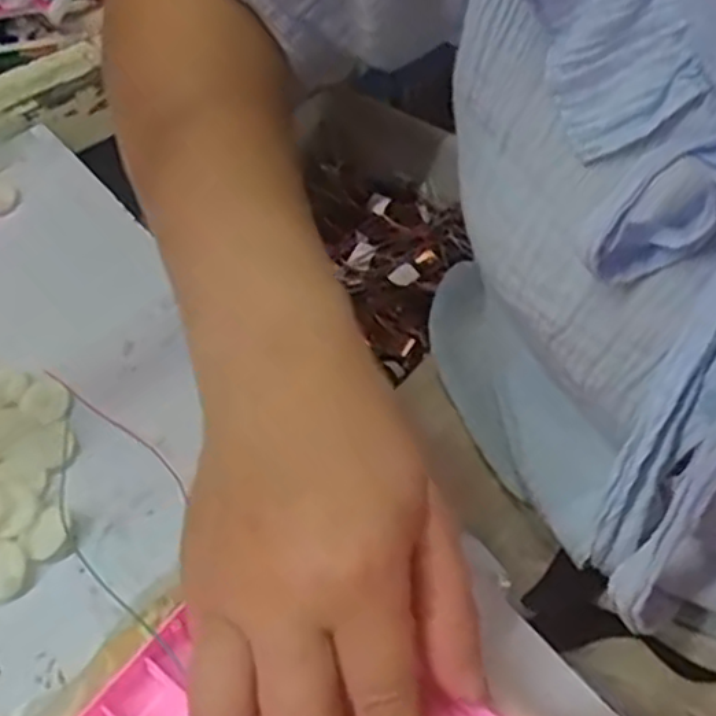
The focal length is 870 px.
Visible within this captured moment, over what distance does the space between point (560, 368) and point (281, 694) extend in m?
0.151

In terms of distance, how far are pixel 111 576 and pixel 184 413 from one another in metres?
0.081

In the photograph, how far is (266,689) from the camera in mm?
235

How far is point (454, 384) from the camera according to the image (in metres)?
0.477

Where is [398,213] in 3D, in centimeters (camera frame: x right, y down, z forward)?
(4.3, -15.4, 91.9)

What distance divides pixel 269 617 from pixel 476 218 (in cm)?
16.2

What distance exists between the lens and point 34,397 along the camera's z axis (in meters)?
0.403

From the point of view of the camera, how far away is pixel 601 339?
28.7 cm

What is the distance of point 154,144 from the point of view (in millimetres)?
327

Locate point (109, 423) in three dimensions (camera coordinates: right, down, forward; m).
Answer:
(-0.114, 0.030, 0.398)

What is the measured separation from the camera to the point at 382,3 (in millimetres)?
303

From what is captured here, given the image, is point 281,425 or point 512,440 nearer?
point 281,425

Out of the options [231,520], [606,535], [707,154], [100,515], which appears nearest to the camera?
[707,154]

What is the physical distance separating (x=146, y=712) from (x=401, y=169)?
30.27 inches

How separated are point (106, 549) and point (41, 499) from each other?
0.123 ft

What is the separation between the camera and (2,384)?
0.407 meters

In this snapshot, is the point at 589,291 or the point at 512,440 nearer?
the point at 589,291

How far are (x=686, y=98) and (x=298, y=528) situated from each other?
0.162m

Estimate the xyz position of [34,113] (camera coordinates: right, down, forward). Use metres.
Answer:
(-0.200, -0.152, 0.538)

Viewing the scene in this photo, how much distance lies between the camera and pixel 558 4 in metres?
0.250

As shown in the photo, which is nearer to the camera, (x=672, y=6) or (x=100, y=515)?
(x=672, y=6)

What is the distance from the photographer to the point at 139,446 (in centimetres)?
38.9

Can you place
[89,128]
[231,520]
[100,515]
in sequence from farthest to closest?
[89,128] > [100,515] > [231,520]
